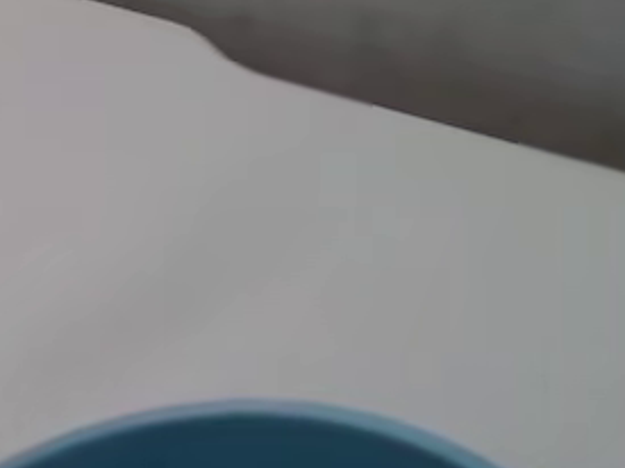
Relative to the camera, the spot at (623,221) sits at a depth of 496mm.
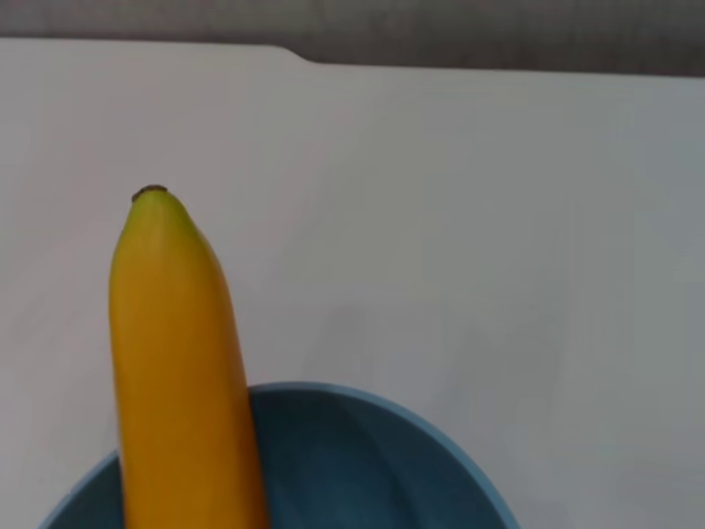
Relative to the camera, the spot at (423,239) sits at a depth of 358mm.
